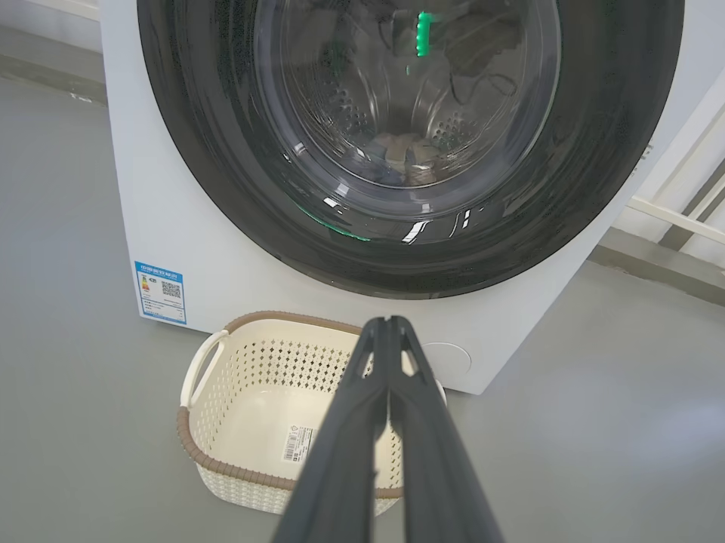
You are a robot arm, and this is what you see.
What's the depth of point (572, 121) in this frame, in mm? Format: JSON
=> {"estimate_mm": 313}
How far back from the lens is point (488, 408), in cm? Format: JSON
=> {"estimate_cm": 61.6}
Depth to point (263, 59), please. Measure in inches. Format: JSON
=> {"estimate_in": 13.9}
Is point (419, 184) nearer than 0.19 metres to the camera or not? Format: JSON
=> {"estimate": false}
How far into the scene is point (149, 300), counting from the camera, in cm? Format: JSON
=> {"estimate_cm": 55.1}
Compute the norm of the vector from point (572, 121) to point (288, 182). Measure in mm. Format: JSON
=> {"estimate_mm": 283}
